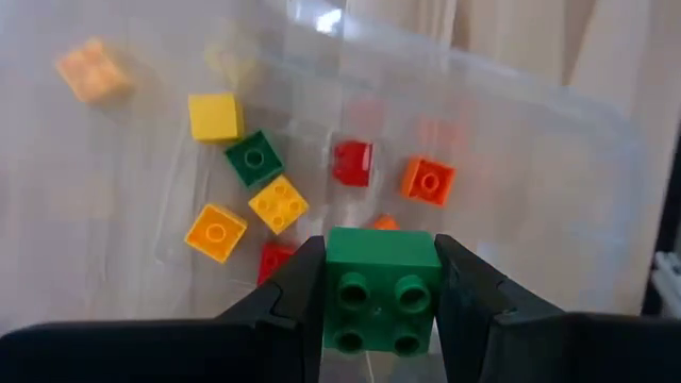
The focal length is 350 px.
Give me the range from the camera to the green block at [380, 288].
0.088 meters.
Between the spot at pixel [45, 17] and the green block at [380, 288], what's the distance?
0.302 meters.
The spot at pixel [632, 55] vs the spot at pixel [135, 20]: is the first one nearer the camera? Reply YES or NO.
NO.
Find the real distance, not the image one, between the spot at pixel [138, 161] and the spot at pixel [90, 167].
0.034 meters.
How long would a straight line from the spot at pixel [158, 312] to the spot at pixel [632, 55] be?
0.457 meters.
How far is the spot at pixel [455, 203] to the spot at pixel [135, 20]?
0.284 meters.
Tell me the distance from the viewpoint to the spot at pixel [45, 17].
0.238 meters.
